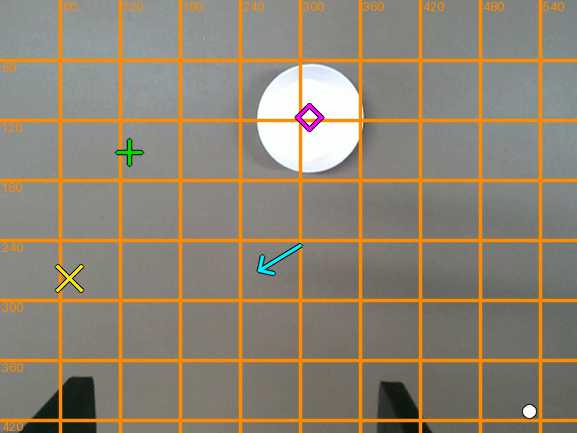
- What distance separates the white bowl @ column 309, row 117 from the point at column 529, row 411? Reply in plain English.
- Looks like 494 mm.
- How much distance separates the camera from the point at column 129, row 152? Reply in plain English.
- That's 597 mm.
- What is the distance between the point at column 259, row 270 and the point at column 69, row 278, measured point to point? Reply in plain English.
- About 254 mm apart.
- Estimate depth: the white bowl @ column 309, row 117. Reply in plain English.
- The camera is 583 mm from the white bowl @ column 309, row 117.
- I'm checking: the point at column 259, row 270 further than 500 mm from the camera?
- yes
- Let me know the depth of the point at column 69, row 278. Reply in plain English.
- That's 626 mm.
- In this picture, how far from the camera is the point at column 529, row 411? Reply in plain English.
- It's roughly 659 mm from the lens.
